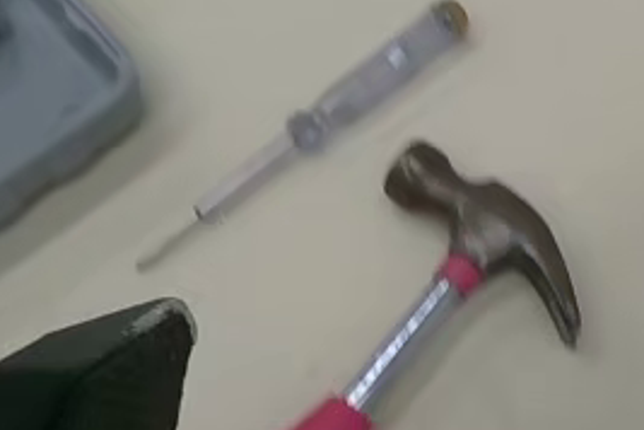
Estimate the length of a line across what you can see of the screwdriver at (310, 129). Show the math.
Real span ≈ 12.9 cm
Edge pixels: (138, 265), (463, 10)
Apparent span = sqrt((463 - 138)^2 + (265 - 10)^2) = 413 px
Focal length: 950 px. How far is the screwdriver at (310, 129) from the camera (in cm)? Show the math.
Depth = focal length * real span / apparent span = 950 * 12.9 / 413 = 29.7 cm
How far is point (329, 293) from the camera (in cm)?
27.8
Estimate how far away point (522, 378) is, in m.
0.263
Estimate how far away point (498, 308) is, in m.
0.271
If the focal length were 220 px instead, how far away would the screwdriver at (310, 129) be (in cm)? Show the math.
Depth = focal length * real span / apparent span = 220 * 12.9 / 413 = 6.9 cm
